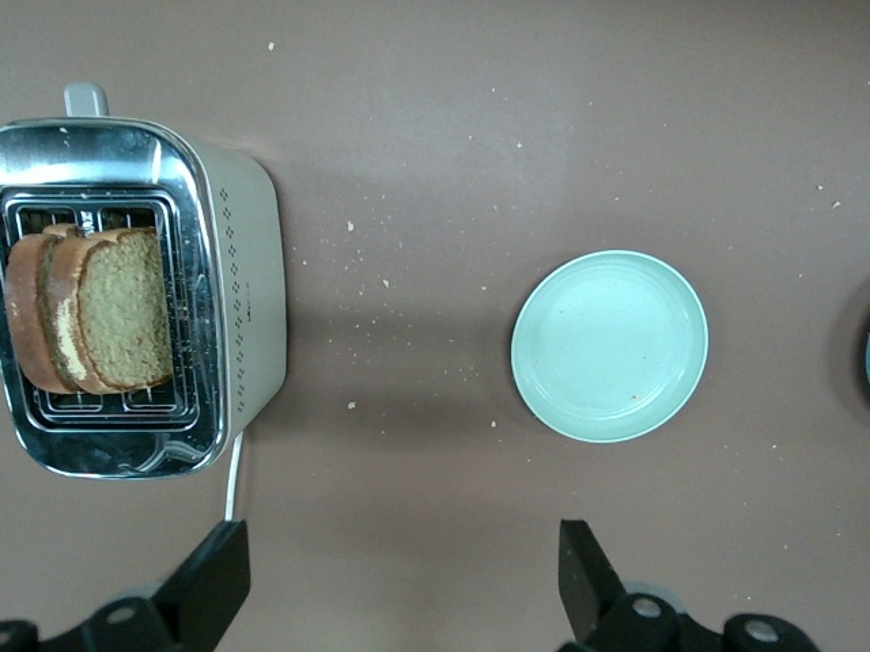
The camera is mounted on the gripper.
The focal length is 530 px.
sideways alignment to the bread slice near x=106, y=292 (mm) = left 195
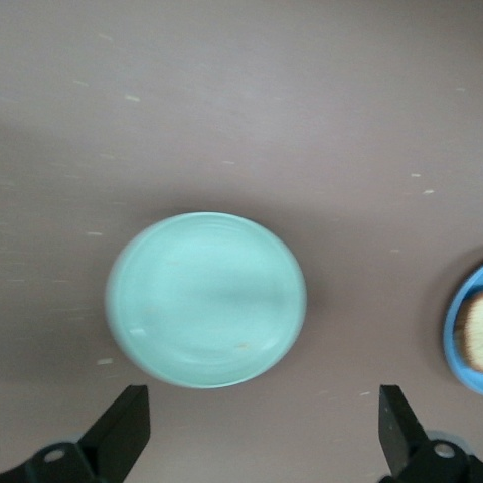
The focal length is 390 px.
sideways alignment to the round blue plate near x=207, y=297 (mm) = left 81
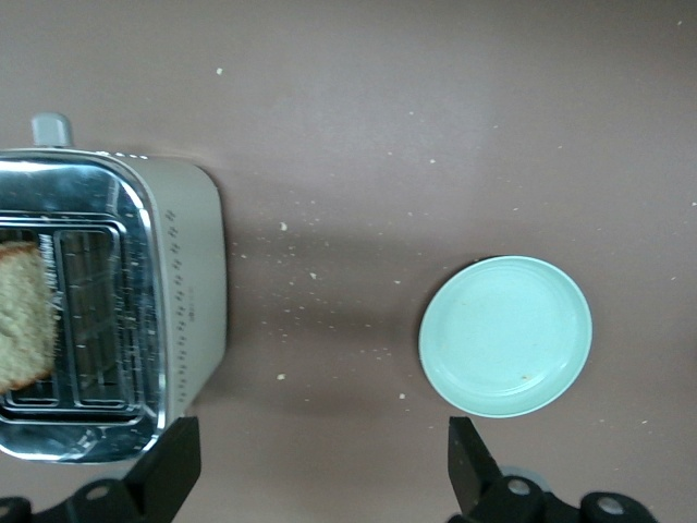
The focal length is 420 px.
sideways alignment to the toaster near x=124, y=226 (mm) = left 151
